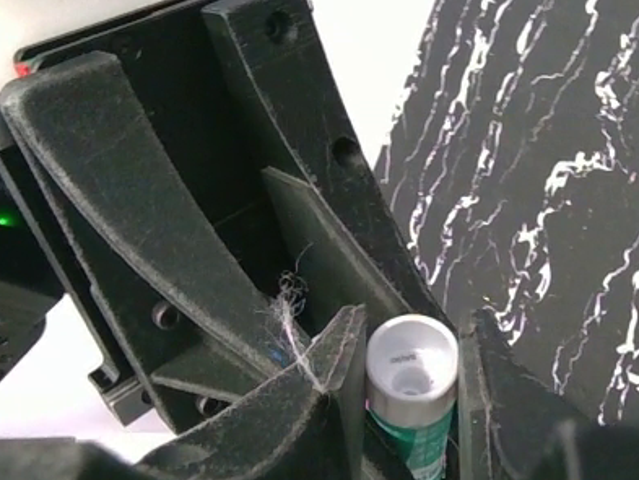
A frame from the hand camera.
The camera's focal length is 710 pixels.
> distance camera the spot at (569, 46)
493 millimeters
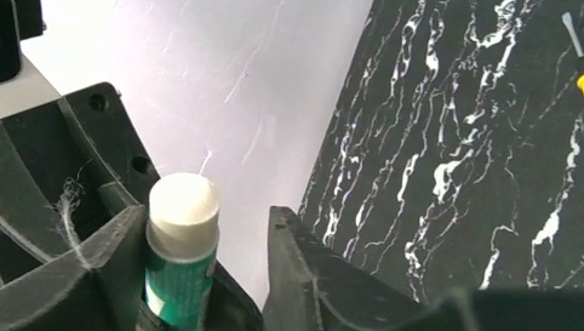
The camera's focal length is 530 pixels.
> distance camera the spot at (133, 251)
117 millimeters
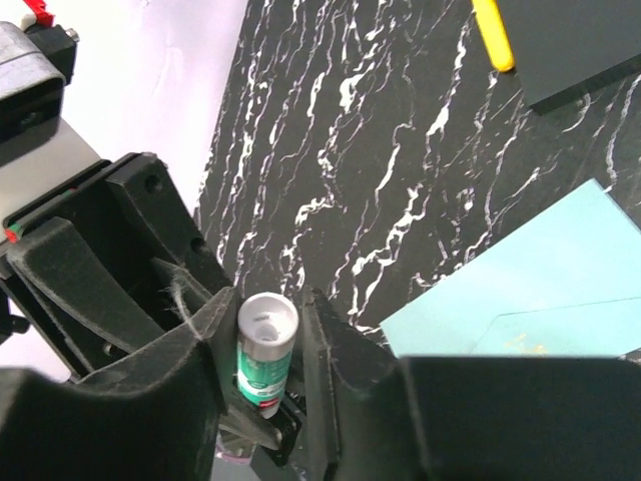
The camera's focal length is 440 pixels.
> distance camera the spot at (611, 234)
310 millimeters
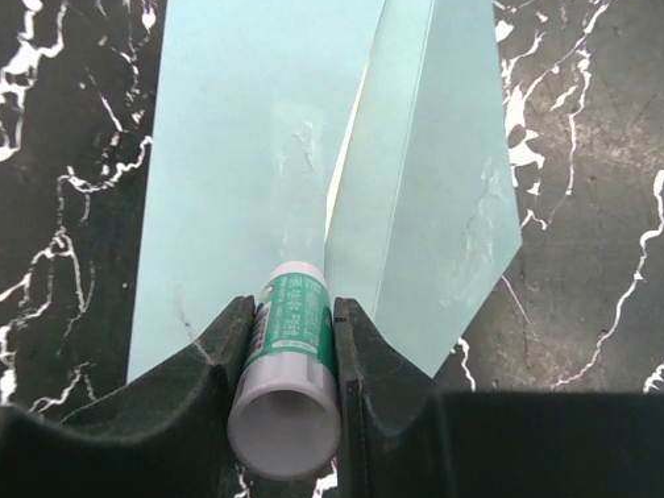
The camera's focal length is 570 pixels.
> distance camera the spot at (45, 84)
257 millimeters
